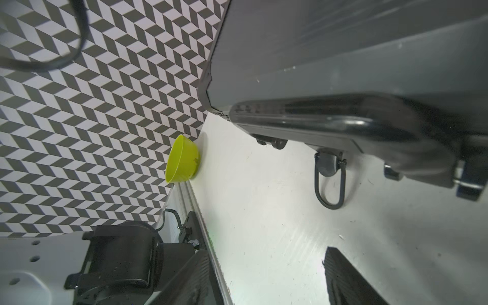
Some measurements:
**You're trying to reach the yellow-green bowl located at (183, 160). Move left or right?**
left

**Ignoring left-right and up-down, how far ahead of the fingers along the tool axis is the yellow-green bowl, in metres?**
0.275 metres

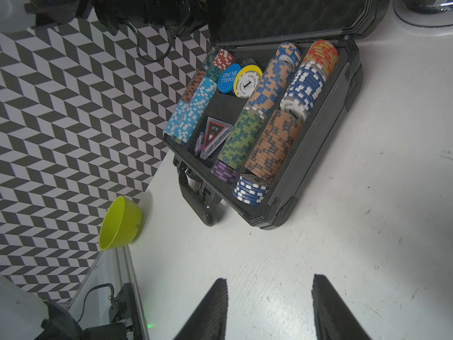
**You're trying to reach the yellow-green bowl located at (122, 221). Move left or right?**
left

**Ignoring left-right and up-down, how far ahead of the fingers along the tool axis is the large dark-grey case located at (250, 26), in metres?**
0.310 metres

